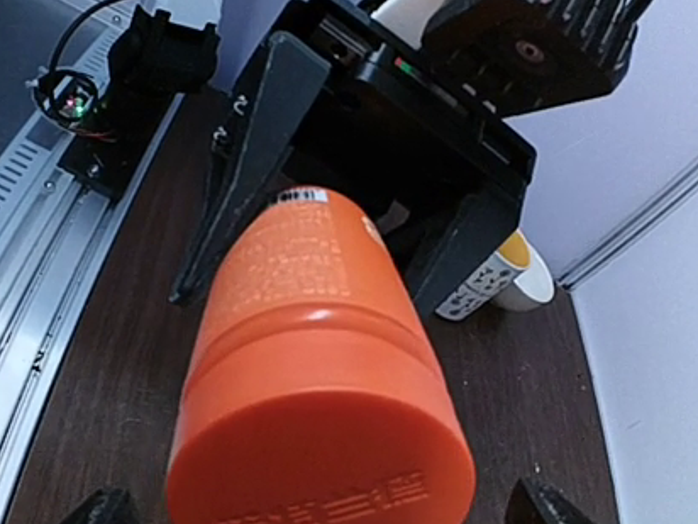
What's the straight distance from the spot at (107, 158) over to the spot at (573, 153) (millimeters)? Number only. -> 652
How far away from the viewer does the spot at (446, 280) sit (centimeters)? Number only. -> 16.8
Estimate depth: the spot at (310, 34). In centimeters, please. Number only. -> 16.8
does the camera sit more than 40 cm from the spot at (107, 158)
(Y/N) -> Y
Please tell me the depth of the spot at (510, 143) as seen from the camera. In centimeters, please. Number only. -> 18.6
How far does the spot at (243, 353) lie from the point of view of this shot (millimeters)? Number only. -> 92
